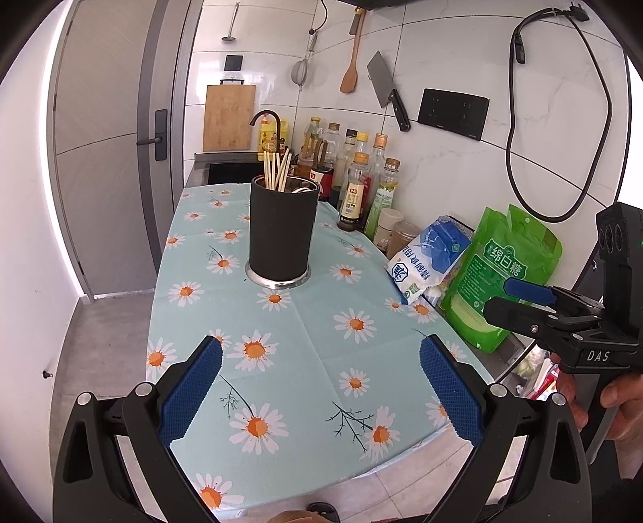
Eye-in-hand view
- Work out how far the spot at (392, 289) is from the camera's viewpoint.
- The spot at (392, 289) sits about 45.2 cm away.
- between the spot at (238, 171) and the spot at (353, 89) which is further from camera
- The spot at (238, 171).
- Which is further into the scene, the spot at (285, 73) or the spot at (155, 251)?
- The more distant is the spot at (155, 251).
